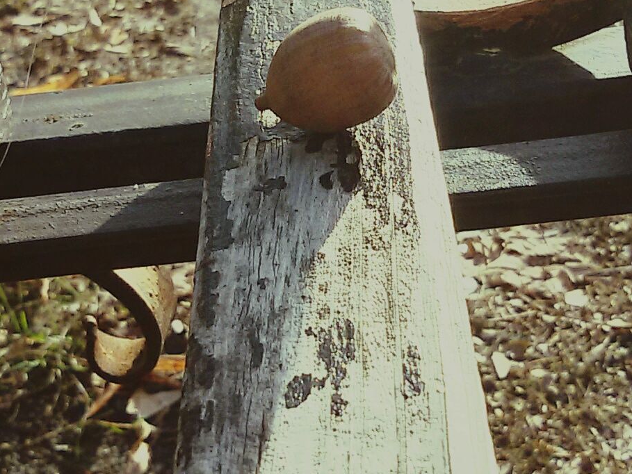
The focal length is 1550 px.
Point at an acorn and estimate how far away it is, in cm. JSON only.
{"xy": [331, 73], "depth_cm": 25.9}
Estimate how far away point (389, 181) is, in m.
0.258
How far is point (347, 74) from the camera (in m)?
0.261
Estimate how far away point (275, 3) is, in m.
0.314
